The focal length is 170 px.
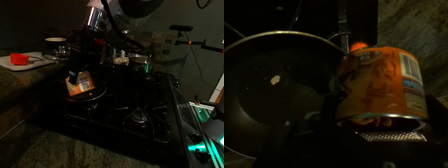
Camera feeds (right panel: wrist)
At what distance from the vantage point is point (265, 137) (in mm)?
270

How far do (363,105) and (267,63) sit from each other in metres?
0.159

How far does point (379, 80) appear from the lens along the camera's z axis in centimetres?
12.3

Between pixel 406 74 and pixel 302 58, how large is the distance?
151 mm

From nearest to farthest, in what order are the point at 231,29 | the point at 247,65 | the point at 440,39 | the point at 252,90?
1. the point at 231,29
2. the point at 247,65
3. the point at 252,90
4. the point at 440,39

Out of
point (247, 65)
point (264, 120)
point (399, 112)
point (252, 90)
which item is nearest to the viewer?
point (399, 112)

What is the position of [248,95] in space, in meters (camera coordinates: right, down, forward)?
(-0.120, 0.016, 0.243)

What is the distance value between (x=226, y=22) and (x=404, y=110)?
0.681 feet

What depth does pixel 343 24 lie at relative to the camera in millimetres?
256

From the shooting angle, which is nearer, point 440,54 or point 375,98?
point 375,98

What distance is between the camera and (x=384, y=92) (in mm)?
118

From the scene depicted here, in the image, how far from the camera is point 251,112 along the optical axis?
25.6 cm

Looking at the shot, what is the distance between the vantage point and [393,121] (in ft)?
0.504

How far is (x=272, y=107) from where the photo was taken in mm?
263

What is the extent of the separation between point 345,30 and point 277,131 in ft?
0.600

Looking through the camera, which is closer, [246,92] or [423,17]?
[246,92]

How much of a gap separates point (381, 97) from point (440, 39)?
0.335 meters

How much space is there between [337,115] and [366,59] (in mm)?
49

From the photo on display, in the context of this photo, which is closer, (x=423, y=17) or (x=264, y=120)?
(x=264, y=120)

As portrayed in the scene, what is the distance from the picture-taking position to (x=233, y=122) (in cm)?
24.3

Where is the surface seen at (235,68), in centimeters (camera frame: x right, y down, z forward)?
(-12.0, -1.9, 21.3)

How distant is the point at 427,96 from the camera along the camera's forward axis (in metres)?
0.153

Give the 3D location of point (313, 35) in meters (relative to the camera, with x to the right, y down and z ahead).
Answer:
(-0.024, -0.052, 0.185)
